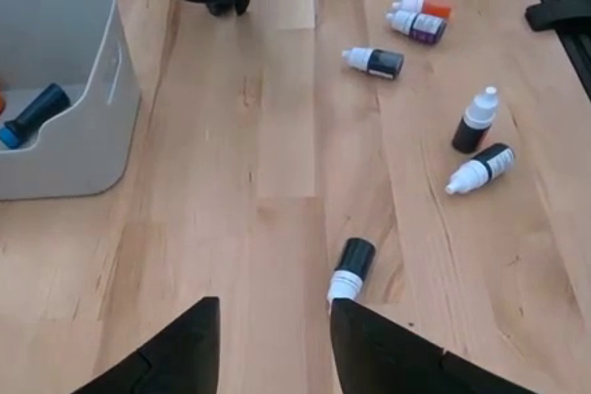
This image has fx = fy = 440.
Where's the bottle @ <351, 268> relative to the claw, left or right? Right
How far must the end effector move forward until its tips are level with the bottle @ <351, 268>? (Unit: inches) 5.4 inches
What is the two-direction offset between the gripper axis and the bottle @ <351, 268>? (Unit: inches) Right: 2.2 inches, then down: 1.7 inches
